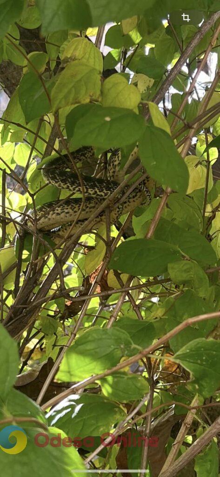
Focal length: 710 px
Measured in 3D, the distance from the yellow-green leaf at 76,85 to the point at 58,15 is 141 mm.
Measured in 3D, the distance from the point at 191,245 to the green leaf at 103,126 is 307 mm.
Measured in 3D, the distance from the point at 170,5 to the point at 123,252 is 340 mm.
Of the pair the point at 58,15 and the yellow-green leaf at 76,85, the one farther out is the yellow-green leaf at 76,85.
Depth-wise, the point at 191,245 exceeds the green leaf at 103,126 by 249 mm.
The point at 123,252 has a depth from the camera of 988 mm.
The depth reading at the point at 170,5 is 806 mm.
